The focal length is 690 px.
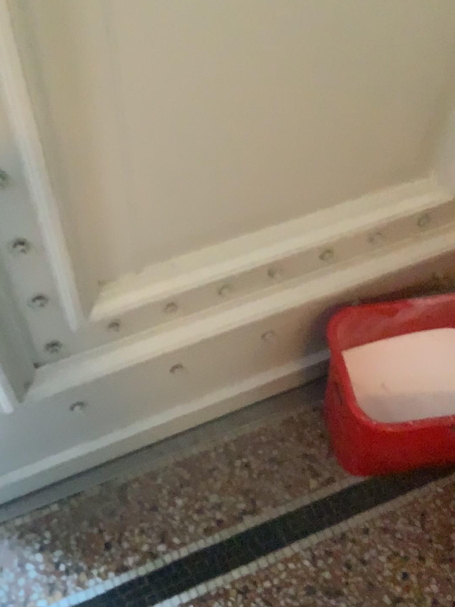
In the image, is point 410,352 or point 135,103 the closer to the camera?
point 135,103

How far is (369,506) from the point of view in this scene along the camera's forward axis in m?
1.24

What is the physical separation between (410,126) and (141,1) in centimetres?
45

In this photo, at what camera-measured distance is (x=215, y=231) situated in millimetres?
957

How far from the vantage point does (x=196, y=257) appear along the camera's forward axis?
97cm

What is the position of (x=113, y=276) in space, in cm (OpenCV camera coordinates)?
(-16, -4, 93)

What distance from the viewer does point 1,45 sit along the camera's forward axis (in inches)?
23.3

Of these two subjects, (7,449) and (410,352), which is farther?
(410,352)

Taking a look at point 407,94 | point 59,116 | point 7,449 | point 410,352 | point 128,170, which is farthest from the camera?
point 410,352

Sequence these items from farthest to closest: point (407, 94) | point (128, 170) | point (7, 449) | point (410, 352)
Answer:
point (410, 352)
point (7, 449)
point (407, 94)
point (128, 170)

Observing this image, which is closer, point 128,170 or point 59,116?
point 59,116

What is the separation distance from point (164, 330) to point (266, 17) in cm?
49

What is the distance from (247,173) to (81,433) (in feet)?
1.84

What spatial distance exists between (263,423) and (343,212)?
482mm

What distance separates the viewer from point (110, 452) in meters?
1.25

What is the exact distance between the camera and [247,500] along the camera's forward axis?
48.8 inches

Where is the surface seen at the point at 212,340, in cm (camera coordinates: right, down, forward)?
(-3, 6, 114)

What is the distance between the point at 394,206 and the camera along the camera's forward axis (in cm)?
107

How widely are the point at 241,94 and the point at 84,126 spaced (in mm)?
181

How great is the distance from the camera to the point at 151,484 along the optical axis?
1253mm

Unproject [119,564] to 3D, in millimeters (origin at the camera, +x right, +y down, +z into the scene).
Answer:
(-185, 447, 1161)

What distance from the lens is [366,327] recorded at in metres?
1.21

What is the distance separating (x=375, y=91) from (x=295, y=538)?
2.49ft
